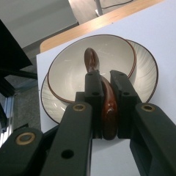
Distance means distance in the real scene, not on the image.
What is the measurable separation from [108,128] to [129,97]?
2.0 cm

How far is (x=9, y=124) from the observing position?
1.176 meters

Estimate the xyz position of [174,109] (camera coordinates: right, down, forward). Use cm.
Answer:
(11.4, 2.8, 20.3)

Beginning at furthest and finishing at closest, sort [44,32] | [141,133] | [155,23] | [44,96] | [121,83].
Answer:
1. [44,32]
2. [155,23]
3. [44,96]
4. [121,83]
5. [141,133]

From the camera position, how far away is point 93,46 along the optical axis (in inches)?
9.25

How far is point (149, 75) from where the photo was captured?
0.722 ft

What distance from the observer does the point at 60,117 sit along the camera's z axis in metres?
0.219

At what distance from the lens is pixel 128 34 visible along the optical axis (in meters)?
0.337

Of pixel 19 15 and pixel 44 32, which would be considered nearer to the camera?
pixel 19 15

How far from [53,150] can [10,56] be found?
1325 millimetres

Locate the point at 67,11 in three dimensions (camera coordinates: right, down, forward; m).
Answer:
(-0.206, -0.793, 1.650)

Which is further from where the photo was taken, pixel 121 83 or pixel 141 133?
pixel 121 83

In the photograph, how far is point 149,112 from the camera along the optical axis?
0.072 meters

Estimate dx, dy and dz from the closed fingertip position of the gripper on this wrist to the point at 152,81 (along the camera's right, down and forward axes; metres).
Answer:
(0.077, -0.004, 0.101)

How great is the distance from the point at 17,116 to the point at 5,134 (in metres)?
0.150

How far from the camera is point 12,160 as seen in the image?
0.052 m

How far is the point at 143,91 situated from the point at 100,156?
100 mm

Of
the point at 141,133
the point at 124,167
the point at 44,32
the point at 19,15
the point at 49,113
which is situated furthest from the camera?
the point at 44,32

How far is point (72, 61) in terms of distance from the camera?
23.8cm

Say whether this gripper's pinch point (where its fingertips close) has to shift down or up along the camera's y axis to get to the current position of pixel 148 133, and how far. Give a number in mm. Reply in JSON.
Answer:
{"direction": "down", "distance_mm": 22}

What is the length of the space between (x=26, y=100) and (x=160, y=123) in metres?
1.362

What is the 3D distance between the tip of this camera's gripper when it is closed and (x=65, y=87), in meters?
0.124

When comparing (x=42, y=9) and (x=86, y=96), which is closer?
(x=86, y=96)

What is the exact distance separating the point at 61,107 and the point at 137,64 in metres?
0.137

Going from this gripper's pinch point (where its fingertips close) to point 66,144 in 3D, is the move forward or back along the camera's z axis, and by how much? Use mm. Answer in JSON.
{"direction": "back", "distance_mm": 51}

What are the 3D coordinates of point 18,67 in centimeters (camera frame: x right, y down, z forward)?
(-55.7, -16.9, 130.4)

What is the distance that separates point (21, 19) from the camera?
155.1 cm
